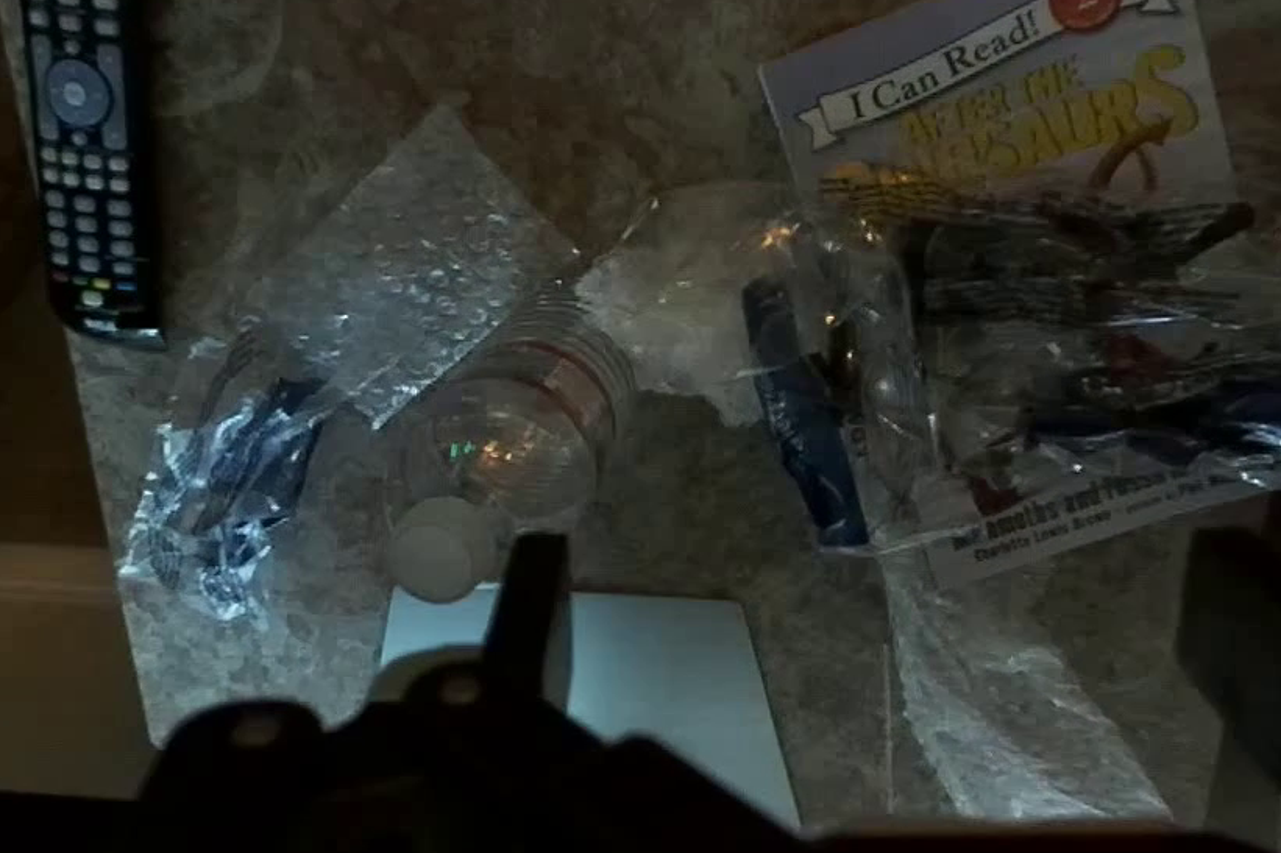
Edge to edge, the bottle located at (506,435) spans 63mm.
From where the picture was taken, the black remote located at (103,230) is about 482mm away.
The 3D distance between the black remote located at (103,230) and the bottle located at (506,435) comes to 247mm.
